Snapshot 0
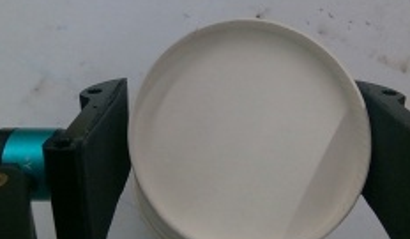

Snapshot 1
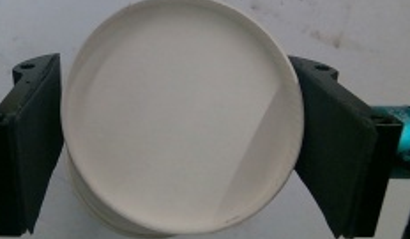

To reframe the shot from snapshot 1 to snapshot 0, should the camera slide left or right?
Left.
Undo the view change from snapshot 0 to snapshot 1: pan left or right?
Left.
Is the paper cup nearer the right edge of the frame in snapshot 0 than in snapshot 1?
Yes.
